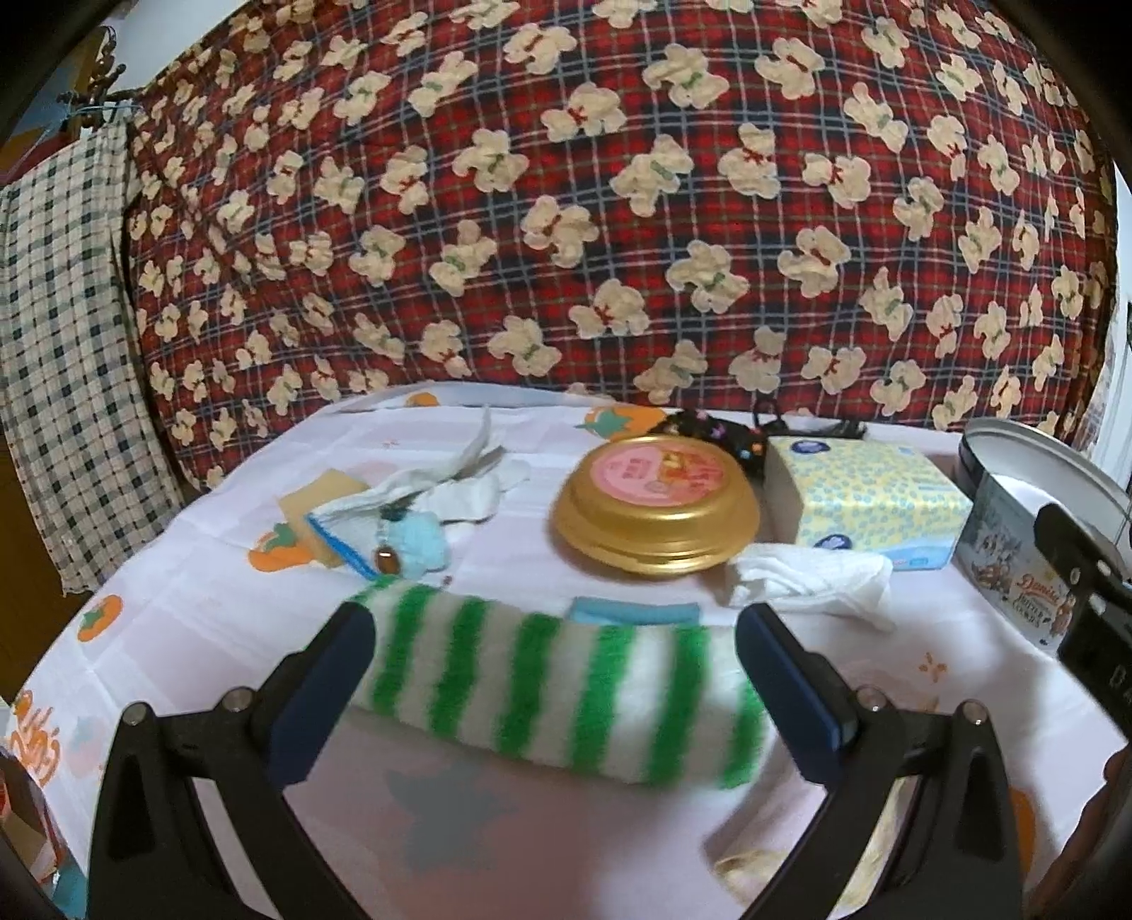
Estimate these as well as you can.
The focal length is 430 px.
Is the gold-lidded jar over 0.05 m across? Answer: yes
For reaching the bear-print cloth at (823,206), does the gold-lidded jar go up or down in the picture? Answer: up
